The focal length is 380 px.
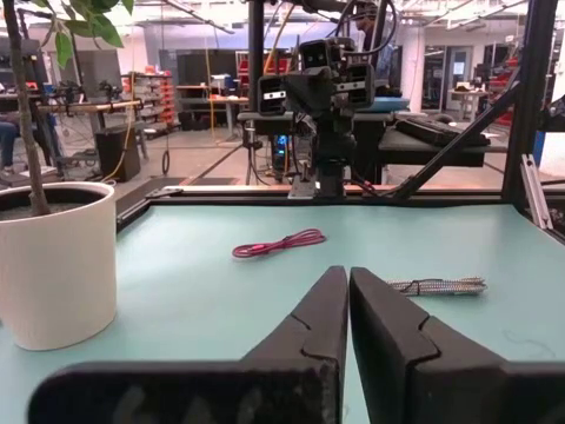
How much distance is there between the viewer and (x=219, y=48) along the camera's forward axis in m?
4.975

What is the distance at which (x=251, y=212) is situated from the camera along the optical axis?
754 mm

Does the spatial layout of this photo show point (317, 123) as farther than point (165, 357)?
Yes

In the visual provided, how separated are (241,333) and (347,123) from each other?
43.2 centimetres

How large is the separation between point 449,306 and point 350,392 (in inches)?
7.16

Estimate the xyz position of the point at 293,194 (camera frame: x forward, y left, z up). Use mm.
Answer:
(799, -25, 36)

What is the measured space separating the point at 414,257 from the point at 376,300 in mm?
489

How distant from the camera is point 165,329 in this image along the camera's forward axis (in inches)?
16.21

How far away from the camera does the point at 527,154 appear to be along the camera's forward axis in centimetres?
68.2

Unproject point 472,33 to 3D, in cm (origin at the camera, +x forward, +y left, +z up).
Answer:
(426.3, -221.6, 208.3)

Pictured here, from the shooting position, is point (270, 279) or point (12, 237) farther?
point (270, 279)

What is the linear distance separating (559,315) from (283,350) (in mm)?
446

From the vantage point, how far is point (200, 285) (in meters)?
0.496

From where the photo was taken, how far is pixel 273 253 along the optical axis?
1.879ft

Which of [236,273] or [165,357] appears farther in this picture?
[236,273]

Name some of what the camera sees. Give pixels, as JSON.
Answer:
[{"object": "grey cable", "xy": [438, 284]}, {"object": "magenta cable", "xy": [277, 245]}]

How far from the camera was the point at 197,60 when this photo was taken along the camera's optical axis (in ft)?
16.525

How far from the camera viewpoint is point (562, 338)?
0.350 m
